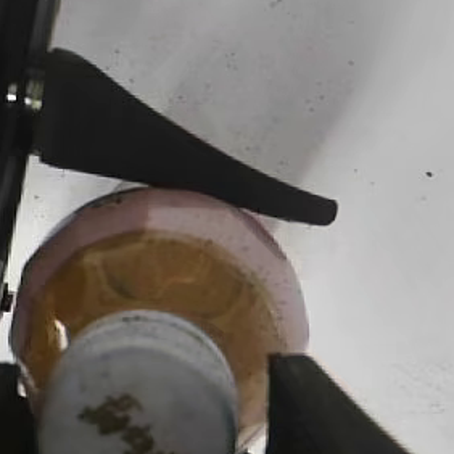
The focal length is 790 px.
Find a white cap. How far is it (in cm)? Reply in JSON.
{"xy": [139, 404], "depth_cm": 10.4}
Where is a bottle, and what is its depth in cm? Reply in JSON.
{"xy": [103, 297], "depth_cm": 13.9}
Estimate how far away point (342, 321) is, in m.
0.32
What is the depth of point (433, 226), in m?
0.31
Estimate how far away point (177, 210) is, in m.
0.15
